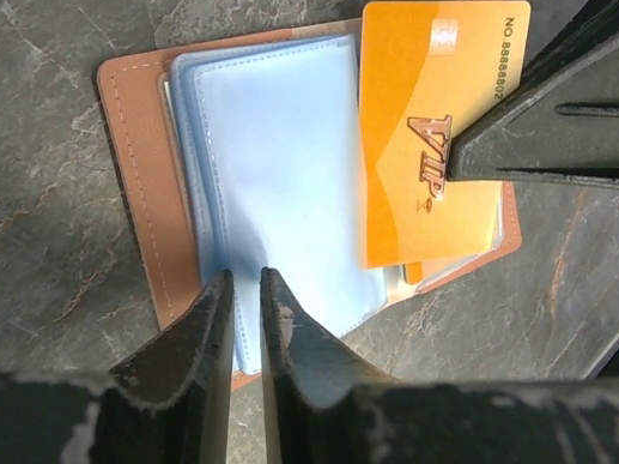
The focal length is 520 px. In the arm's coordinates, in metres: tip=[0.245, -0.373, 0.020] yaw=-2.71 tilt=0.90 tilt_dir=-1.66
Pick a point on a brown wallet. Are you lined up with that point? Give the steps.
Brown wallet: pixel (135, 73)
Going straight down, the gripper lands at: (225, 273)
Error right in the image ≈ -0.028 m
Error up in the image ≈ 0.057 m
Image right, in the arm's axes = (cos(yaw), sin(yaw)) = (cos(-2.71), sin(-2.71)) = (-0.908, -0.418)
Image up, in the arm's axes = (-sin(yaw), cos(yaw)) = (0.418, -0.908)
Move = error right · image right + error up · image up = -0.028 · (-0.908, -0.418) + 0.057 · (0.418, -0.908) = (0.049, -0.040) m
Target = tip + move = (0.245, -0.373) + (0.049, -0.040) = (0.294, -0.413) m
Length of the move = √(0.049² + (-0.040)²) = 0.063 m
Lined up (within 0.02 m)? 0.063 ≥ 0.02, so no
